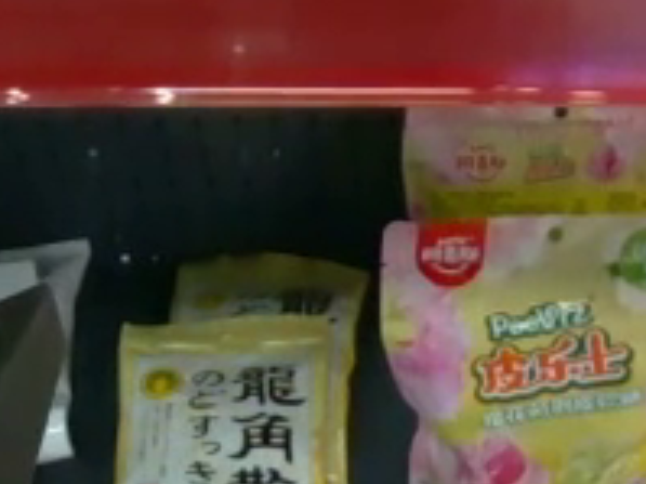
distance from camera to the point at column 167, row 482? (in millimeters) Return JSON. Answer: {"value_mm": 626}
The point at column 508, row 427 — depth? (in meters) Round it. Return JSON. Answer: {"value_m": 0.57}
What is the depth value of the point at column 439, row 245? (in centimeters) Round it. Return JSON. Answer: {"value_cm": 54}
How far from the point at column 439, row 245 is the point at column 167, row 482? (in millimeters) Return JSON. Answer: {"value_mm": 222}
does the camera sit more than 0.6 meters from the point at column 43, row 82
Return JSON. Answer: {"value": false}
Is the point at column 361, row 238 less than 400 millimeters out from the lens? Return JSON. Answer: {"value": false}
